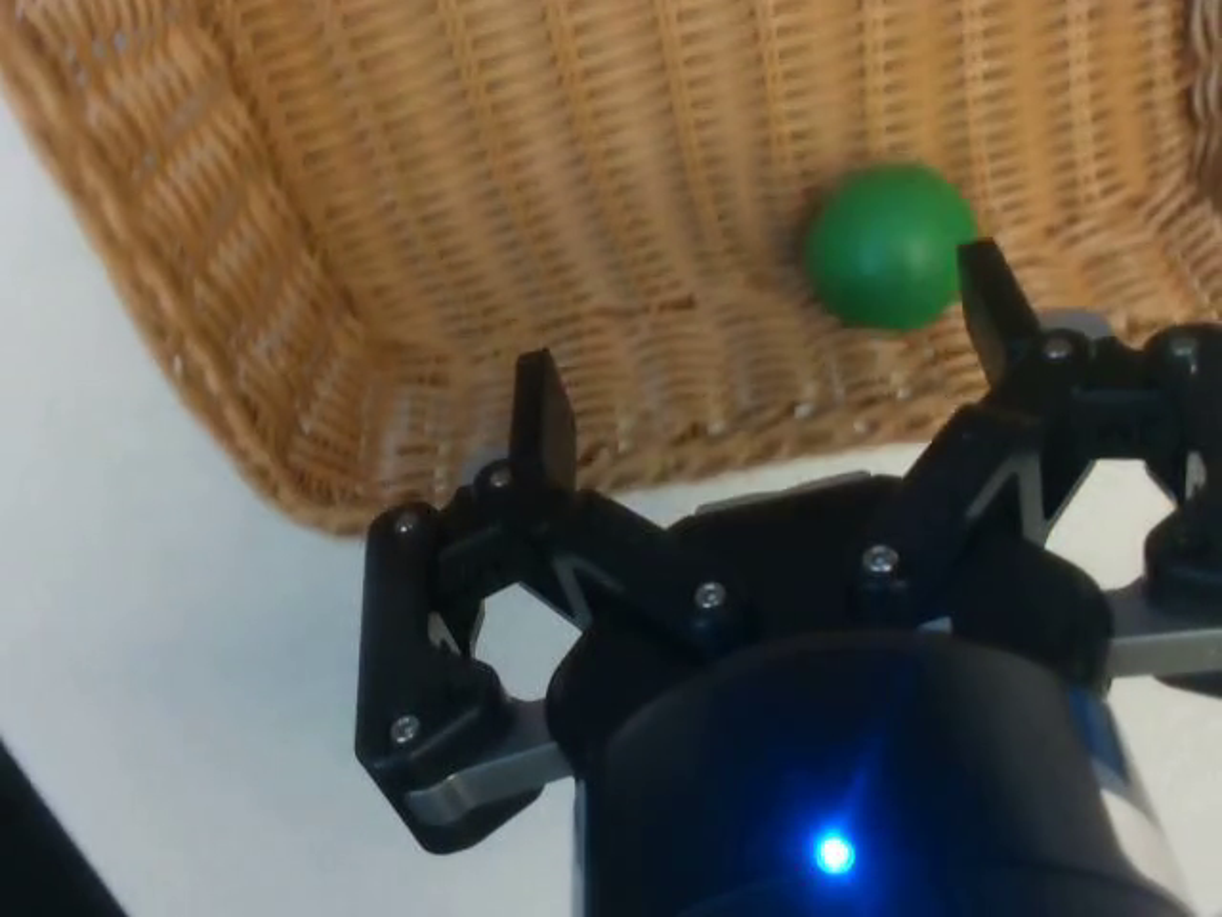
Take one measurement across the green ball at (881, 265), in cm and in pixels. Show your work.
Physical span ≈ 4.2 cm
Edge pixels: (864, 325), (912, 164)
Span in the image = √((912 - 864)² + (325 - 164)²) = 168 px
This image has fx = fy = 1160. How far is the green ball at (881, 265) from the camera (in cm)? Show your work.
Depth = focal length · physical span / span in the image = 1160 · 4.2 / 168 = 29.0 cm
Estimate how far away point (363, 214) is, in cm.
32.3
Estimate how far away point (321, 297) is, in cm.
33.2
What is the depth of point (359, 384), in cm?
33.9
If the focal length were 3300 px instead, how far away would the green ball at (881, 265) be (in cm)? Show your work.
Depth = focal length · physical span / span in the image = 3300 · 4.2 / 168 = 82.5 cm
